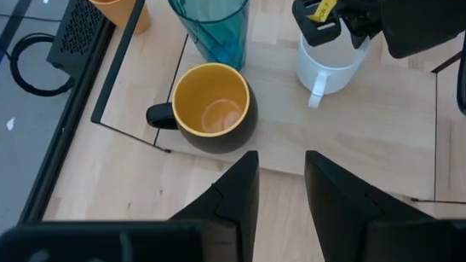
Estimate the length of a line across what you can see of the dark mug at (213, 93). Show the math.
Physical size ≈ 9.8 cm
Edges: (190, 142), (226, 66)
Apparent size = √((226 − 190)² + (142 − 66)²) = 84 px
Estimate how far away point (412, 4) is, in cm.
21.3
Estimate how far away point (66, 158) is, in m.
0.44
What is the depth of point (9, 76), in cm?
139.6
